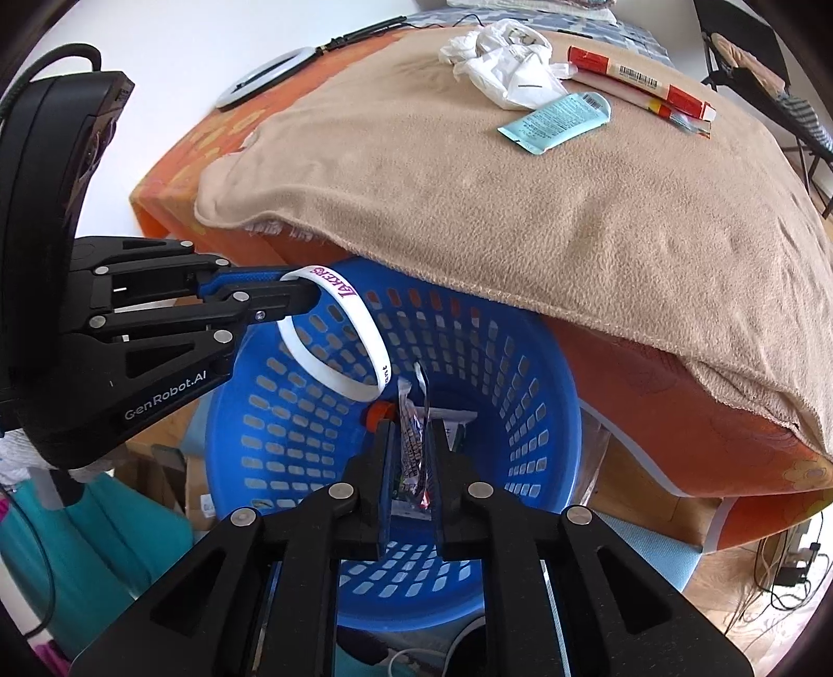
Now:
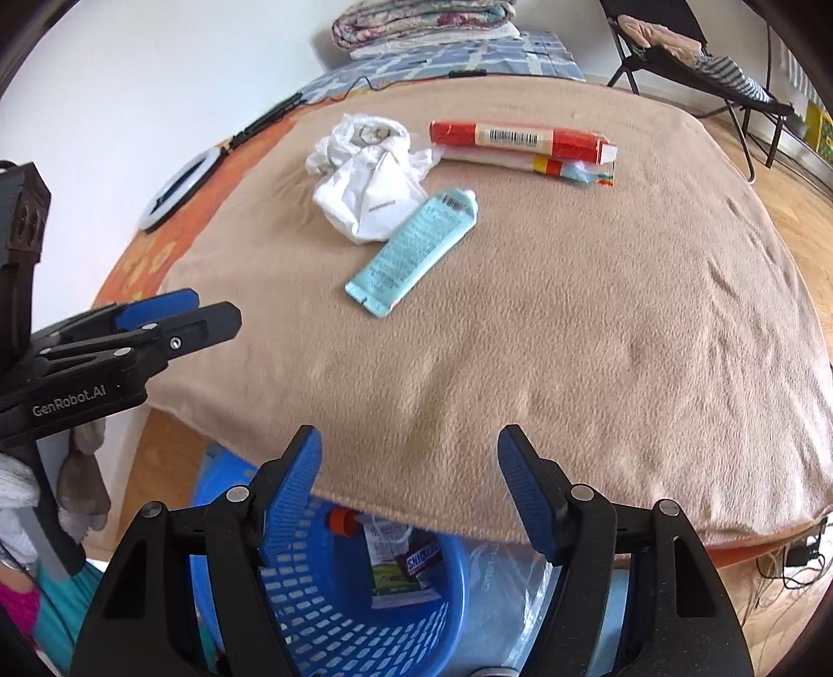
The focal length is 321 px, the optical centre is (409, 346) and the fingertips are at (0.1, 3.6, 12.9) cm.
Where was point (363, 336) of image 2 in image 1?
[517, 164]
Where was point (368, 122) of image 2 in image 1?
[519, 27]
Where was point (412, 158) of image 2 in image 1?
[551, 66]
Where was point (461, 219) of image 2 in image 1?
[599, 114]
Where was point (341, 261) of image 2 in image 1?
[487, 116]
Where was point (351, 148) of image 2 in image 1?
[502, 41]
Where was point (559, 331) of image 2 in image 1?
[682, 207]
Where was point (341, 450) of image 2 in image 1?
[498, 242]
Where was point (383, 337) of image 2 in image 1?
[538, 168]
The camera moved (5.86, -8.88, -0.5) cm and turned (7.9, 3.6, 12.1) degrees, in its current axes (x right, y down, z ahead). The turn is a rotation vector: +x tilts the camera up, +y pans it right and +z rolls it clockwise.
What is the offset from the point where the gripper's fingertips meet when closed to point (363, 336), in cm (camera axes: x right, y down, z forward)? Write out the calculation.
Same point in image 1: (517, 164)
Lens distortion: too large to triangulate
Estimated depth ≈ 18.3 cm
Right of the camera = (x - centre x) * depth / focal length = (363 - 409) * 18.3 / 321 = -2.6 cm
Down from the camera = (y - centre y) * depth / focal length = (336 - 346) * 18.3 / 321 = -0.6 cm
Offset = (right, down, depth) - fingertips = (-2.6, -0.6, 18.3) - (0.1, 3.6, 12.9) = (-2.7, -4.2, 5.4) cm
Is that point where the fingertips would close? no
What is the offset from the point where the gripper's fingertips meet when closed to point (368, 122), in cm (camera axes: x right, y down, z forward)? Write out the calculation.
Same point in image 1: (519, 27)
Lens distortion: too large to triangulate
Estimated depth ≈ 20.3 cm
Right of the camera ≈ -3.2 cm
Down from the camera ≈ -17.3 cm
Offset = (right, down, depth) - fingertips = (-3.2, -17.3, 20.3) - (0.1, 3.6, 12.9) = (-3.3, -20.9, 7.4) cm
Is that point where the fingertips would close? no
